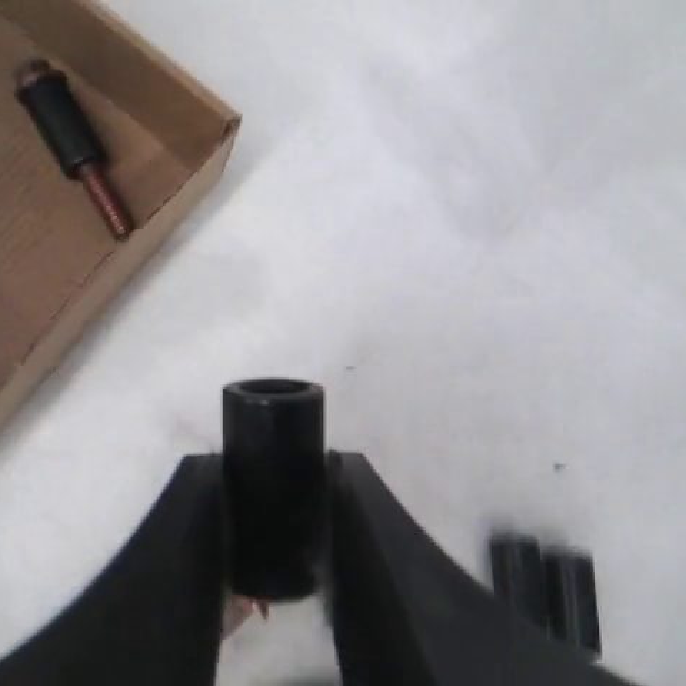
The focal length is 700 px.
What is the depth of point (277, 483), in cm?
10.5
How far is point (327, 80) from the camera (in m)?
0.275
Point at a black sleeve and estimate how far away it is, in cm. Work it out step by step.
Location: (275, 492)
Endpoints: (274, 379), (274, 600)
Span in the image = 600 - 379 = 221 px
Physical span: about 3.4 cm
Distance = focal length * physical span / span in the image = 700 * 3.4 / 221 = 10.8 cm
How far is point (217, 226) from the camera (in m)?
0.260
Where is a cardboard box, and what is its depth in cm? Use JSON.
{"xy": [95, 295], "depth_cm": 22.2}
